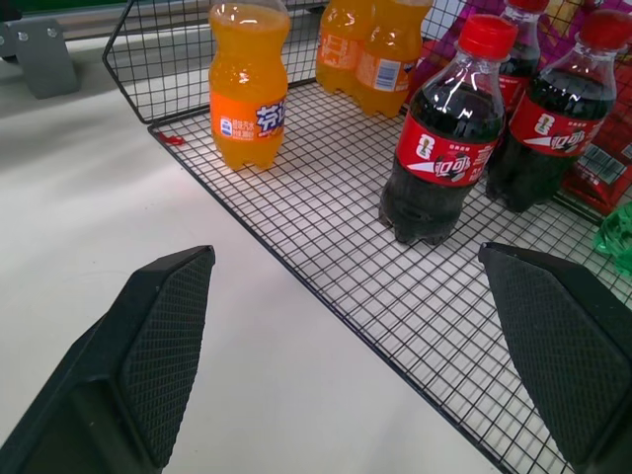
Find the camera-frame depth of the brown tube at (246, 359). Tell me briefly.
There isn't a brown tube in this view.

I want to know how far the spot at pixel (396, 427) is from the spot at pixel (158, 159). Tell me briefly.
approx 28.0 cm

